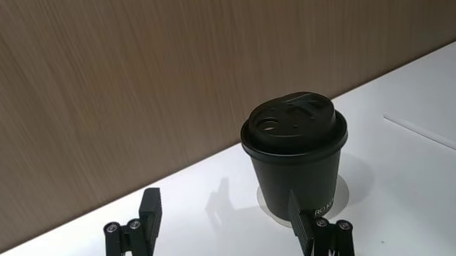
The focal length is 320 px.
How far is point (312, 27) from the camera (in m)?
0.43
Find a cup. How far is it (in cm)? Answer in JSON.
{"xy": [296, 156], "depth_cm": 23.5}
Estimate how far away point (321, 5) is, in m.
0.42
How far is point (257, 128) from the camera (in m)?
0.25
